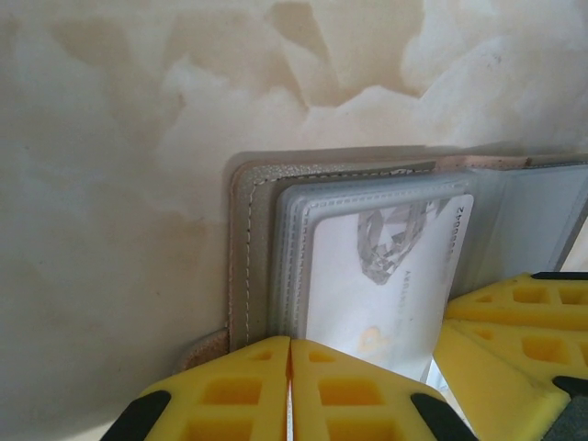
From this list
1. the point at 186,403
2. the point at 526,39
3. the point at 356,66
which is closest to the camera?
the point at 186,403

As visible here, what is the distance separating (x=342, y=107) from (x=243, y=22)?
29mm

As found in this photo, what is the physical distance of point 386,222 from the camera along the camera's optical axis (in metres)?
0.090

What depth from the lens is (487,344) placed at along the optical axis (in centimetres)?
10.3

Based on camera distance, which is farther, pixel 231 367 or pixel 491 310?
pixel 491 310

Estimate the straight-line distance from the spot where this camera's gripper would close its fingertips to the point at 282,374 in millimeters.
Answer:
24

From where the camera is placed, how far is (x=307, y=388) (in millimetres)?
66

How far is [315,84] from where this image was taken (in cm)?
7.7

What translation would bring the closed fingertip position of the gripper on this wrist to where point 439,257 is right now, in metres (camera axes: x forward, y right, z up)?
(0.013, 0.044, 0.024)

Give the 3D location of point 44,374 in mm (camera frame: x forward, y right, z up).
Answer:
(72, -49, -30)

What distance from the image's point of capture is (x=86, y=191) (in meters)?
0.063

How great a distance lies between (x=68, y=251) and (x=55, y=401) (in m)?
0.035

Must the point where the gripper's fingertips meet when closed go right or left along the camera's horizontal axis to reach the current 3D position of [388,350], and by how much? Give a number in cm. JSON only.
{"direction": "right", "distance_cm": 3.0}

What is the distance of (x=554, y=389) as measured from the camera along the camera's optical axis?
0.279 ft

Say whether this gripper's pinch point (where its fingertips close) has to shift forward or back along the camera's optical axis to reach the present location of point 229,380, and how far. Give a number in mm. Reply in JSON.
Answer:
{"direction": "back", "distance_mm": 23}

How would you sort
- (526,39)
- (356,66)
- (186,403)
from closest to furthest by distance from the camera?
1. (186,403)
2. (356,66)
3. (526,39)

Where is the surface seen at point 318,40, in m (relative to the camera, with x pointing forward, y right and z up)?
(0.074, 0.006, 0.038)

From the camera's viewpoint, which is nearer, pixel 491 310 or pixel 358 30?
pixel 358 30

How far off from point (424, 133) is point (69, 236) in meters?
0.089

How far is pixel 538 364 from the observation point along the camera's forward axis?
0.093 m

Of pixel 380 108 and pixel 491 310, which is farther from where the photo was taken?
pixel 491 310

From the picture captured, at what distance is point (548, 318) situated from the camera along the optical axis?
0.110 metres

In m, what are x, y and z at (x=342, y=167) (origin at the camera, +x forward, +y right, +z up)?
(0.088, 0.013, 0.014)

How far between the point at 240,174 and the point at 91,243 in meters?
0.032

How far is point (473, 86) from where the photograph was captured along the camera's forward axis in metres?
0.102
